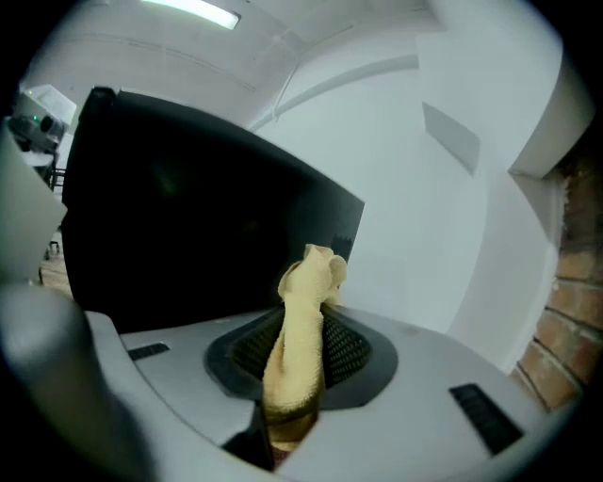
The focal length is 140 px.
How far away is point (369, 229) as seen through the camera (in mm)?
496

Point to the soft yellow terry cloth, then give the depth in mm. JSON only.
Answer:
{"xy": [300, 320], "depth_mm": 92}

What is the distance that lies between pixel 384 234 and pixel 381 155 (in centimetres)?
33.2

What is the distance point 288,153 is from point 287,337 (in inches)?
6.38

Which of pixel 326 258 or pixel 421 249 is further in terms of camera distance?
pixel 421 249

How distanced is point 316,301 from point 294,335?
0.094ft

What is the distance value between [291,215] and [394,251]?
41.8 cm

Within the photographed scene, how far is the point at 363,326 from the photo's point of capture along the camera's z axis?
0.222 feet

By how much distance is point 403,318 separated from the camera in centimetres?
34.8

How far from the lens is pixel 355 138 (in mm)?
586

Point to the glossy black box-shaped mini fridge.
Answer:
(188, 235)

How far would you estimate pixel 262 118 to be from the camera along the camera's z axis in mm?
1322

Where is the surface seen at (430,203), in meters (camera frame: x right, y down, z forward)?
(0.406, -0.104, 0.359)

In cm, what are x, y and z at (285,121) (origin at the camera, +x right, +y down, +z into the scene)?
(-15.1, -101.4, 105.4)

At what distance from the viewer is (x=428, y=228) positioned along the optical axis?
1.166ft

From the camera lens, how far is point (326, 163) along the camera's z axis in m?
0.692

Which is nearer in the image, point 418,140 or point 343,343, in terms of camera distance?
point 343,343

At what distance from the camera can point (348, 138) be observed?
24.16 inches

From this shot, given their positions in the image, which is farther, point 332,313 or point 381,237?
point 381,237
